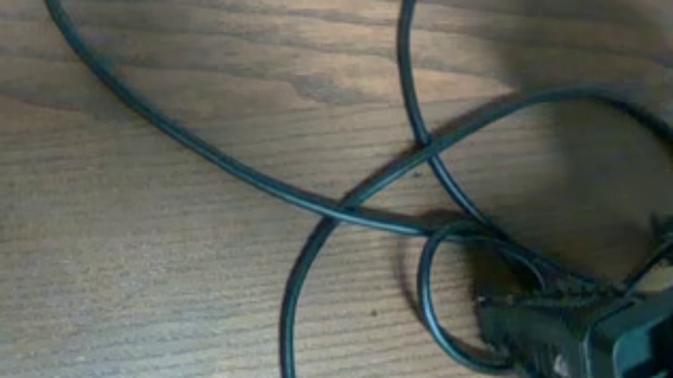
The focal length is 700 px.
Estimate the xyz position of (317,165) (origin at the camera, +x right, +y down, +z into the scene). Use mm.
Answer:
(-9, -9, 272)

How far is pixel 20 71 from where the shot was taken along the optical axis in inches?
9.29

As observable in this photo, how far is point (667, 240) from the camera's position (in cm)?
31.8

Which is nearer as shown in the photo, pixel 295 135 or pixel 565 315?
pixel 565 315

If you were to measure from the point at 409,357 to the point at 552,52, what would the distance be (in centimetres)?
15.1

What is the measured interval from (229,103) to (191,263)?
0.063m

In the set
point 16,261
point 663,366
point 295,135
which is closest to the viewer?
point 663,366

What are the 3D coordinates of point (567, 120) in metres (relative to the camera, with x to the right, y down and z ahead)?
(0.097, -0.029, 0.320)

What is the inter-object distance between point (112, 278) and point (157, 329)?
24 millimetres

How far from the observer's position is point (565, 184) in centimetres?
31.3

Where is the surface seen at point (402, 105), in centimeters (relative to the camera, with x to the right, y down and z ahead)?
(2.5, -3.4, 29.2)

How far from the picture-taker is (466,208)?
0.954 ft

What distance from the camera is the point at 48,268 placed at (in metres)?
0.227

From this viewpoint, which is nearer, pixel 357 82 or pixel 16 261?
pixel 16 261

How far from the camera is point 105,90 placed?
247mm

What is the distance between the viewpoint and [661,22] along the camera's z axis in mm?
351

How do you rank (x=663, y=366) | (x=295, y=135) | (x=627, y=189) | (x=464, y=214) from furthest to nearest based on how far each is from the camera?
(x=627, y=189)
(x=464, y=214)
(x=295, y=135)
(x=663, y=366)

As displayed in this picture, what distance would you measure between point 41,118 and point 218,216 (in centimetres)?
7.3

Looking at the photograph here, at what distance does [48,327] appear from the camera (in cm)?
22.3

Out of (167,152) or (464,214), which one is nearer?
(167,152)

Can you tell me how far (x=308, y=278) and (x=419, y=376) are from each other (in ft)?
0.188

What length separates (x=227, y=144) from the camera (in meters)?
0.260

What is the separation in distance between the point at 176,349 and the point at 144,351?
0.011 metres
